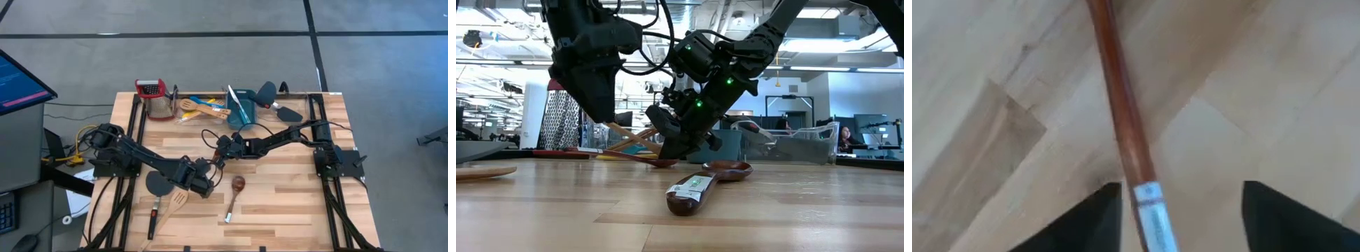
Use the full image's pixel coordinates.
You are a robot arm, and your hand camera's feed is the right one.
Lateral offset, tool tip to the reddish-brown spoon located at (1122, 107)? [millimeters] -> left: 24
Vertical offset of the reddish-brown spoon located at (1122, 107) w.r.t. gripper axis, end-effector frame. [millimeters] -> up: 8
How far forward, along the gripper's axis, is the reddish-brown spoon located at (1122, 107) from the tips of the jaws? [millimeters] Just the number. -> 69
